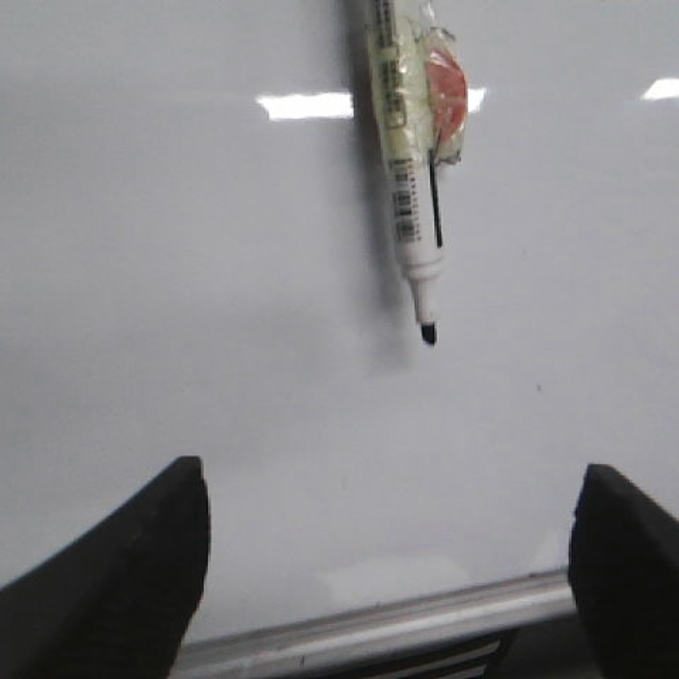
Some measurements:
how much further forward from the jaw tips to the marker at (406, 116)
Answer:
105 millimetres
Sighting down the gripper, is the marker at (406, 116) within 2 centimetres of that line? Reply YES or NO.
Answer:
NO
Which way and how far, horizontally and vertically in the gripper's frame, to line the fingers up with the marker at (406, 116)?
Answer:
right by 5 millimetres, then up by 54 millimetres
